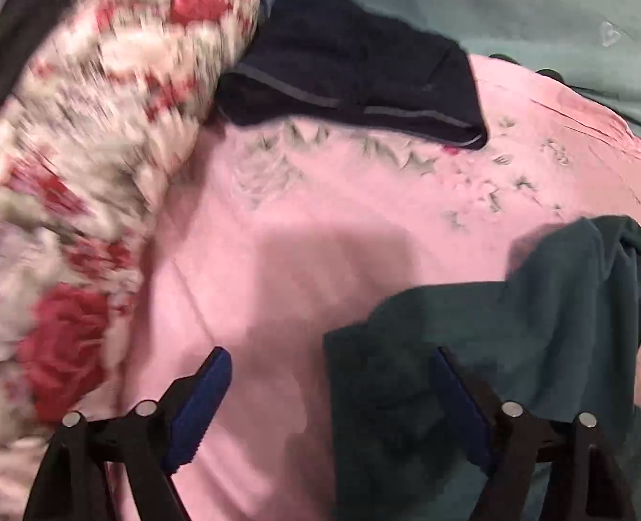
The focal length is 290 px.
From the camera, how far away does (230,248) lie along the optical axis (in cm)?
18.9

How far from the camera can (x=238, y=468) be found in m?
0.121

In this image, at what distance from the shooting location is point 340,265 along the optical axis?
17.8 cm

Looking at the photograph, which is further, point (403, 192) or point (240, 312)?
point (403, 192)

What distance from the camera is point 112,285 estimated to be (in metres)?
0.131

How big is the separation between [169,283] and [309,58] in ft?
0.759

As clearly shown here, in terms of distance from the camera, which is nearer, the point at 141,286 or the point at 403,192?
the point at 141,286

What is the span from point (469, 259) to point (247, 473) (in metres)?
0.187

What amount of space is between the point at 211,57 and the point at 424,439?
0.300 metres

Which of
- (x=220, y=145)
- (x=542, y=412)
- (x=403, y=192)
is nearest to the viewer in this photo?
(x=542, y=412)

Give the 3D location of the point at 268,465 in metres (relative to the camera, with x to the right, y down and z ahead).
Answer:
(-0.028, 0.105, 0.123)

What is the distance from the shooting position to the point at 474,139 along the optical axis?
223 mm

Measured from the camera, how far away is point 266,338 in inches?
6.22

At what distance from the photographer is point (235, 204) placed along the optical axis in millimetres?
207

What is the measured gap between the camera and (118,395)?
13.9cm

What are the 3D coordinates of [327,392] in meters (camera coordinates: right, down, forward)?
(0.004, 0.069, 0.143)

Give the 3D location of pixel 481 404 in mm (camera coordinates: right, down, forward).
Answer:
(49, 43, 71)

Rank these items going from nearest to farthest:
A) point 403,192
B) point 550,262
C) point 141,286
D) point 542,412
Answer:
1. point 542,412
2. point 550,262
3. point 141,286
4. point 403,192

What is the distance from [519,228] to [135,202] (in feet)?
0.870

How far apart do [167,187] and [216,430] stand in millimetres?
160

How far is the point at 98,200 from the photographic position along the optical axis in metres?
0.117

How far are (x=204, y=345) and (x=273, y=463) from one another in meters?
0.077

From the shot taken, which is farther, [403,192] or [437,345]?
[403,192]
